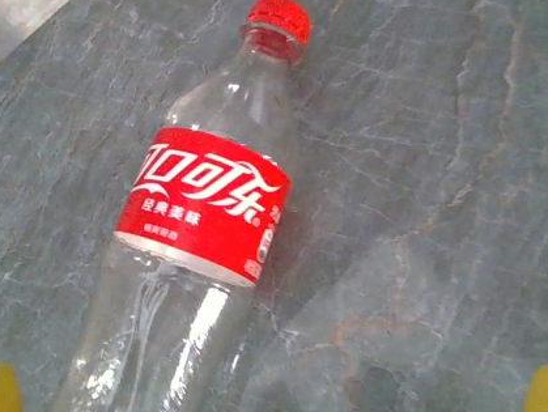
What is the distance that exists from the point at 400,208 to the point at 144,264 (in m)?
0.117

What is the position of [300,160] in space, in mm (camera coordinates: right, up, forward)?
(13, 22, 251)

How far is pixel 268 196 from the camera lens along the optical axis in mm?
200

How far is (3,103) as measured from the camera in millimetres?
300

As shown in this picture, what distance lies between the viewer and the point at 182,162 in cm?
19.0

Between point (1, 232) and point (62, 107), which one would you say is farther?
point (62, 107)

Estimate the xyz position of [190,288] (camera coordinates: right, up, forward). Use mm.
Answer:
(-30, -30, 186)

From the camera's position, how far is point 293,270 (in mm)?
234

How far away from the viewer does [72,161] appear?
27.7cm

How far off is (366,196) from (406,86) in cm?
6.1

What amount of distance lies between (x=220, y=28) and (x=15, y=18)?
12.7 cm

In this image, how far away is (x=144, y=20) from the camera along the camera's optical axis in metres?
0.301

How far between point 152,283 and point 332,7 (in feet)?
0.598

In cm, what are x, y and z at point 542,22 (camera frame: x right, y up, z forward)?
(13.4, 9.1, 25.2)

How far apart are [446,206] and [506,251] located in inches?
1.25

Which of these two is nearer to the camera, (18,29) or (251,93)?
(251,93)

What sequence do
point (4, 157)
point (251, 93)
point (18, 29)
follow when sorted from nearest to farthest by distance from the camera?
point (251, 93), point (4, 157), point (18, 29)

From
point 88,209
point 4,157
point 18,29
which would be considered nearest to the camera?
point 88,209

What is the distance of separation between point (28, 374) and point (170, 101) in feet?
0.506

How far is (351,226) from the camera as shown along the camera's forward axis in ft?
0.773

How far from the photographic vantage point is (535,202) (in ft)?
0.735

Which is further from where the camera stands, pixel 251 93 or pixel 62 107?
pixel 62 107

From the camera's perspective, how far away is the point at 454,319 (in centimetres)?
21.4
